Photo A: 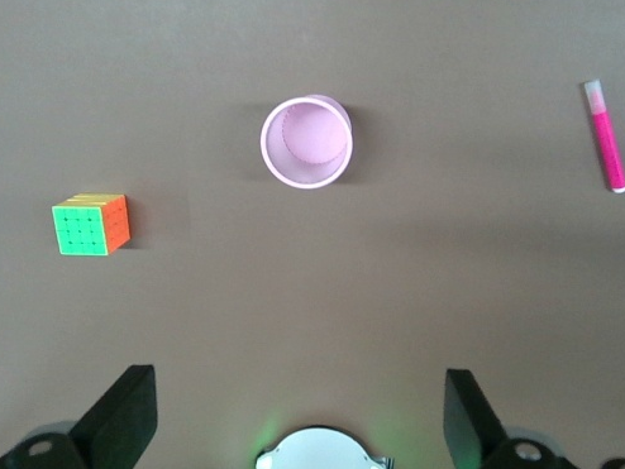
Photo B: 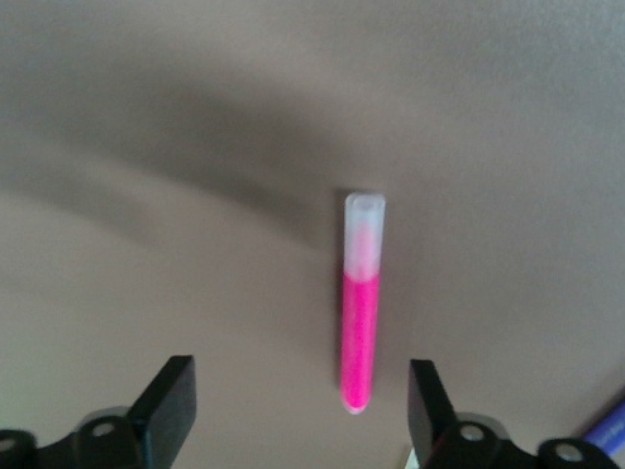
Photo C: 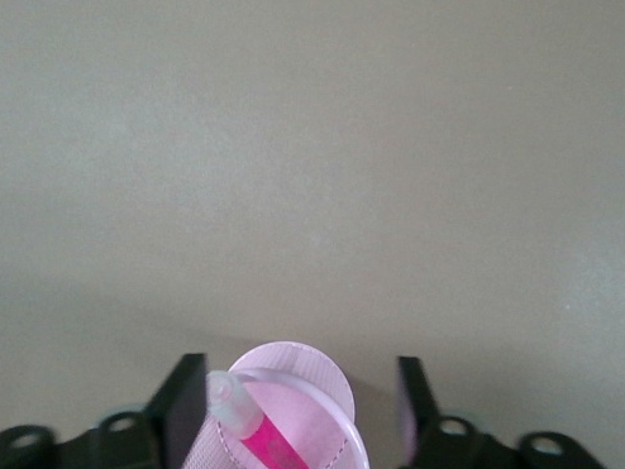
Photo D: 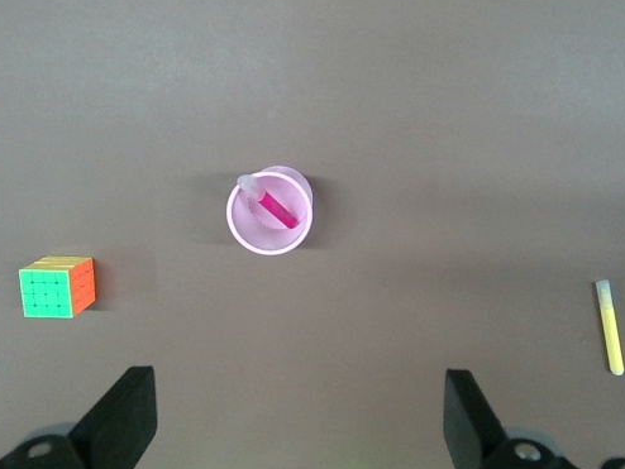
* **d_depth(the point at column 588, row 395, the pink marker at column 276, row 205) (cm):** 9.8
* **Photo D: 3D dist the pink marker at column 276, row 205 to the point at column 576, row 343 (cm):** 43.1
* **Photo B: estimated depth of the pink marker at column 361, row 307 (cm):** 22.3
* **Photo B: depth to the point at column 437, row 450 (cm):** 10.7
